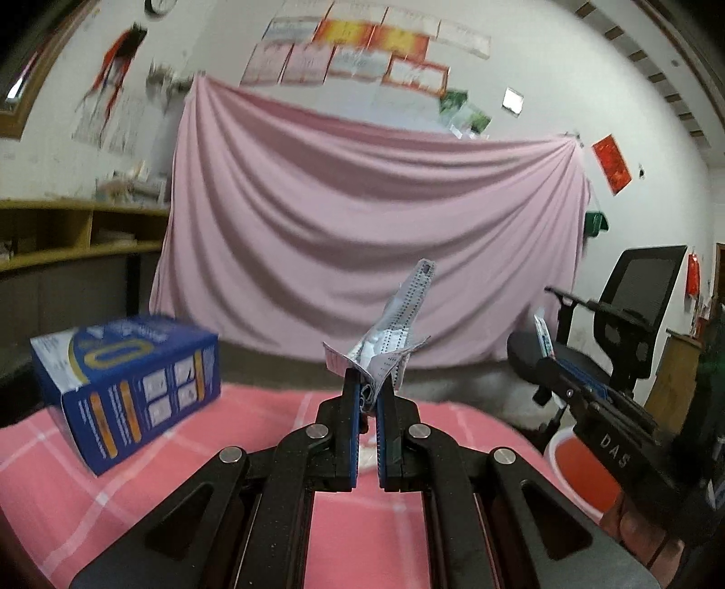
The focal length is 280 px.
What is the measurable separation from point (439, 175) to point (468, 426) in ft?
3.034

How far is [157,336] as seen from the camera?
0.216 m

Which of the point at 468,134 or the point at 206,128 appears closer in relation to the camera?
the point at 206,128

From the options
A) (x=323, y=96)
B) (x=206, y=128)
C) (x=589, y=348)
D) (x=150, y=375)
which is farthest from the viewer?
(x=589, y=348)

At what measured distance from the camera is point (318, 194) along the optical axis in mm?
958

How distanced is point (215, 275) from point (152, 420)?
2.926 feet

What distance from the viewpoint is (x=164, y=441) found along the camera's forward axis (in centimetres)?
17.2

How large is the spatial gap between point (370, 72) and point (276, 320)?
44.81 inches

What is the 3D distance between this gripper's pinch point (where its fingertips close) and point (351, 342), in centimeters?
92.7

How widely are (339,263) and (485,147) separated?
31.20 inches

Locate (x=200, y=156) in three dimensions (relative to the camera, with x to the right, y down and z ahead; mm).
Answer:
(-651, -592, 845)

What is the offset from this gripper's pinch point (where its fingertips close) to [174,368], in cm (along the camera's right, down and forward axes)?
(-16.3, 1.9, 6.4)

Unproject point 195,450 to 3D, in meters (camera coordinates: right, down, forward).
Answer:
(-0.143, 0.122, 0.180)

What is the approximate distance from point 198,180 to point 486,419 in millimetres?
1170

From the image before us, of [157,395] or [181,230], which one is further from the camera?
[181,230]

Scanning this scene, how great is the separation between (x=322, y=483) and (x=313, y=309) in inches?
37.94

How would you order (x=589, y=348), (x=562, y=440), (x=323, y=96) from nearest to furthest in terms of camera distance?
(x=562, y=440), (x=323, y=96), (x=589, y=348)

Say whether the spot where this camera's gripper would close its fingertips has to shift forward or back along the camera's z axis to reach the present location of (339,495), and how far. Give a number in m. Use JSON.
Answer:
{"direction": "forward", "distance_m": 0.055}

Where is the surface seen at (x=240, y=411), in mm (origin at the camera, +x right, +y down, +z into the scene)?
(-134, 115, 267)

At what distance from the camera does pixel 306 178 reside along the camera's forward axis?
37.36 inches

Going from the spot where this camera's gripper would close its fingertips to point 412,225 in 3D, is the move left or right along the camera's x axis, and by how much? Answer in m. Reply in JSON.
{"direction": "right", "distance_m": 0.178}

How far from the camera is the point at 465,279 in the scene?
3.426ft

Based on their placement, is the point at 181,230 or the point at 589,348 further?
the point at 589,348

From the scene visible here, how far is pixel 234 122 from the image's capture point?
2.789ft

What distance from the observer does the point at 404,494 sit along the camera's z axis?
0.200 metres

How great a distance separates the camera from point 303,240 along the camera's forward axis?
0.965 meters

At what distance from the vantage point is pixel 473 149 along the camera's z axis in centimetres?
94.8
